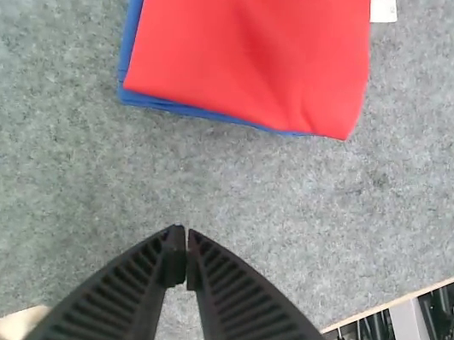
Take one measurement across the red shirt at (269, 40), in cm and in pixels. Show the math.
Real size ≈ 13.3 cm
Edges: (141, 21), (367, 55)
Size in the image = sqrt((367 - 141)^2 + (55 - 21)^2) = 229 px
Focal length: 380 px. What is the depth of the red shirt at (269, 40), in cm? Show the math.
Depth = focal length * real size / size in the image = 380 * 13.3 / 229 = 22.1 cm
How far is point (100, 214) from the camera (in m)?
0.261
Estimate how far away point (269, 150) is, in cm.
27.8
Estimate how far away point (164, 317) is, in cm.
27.7
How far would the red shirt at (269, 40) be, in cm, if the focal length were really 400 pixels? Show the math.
Depth = focal length * real size / size in the image = 400 * 13.3 / 229 = 23.2 cm
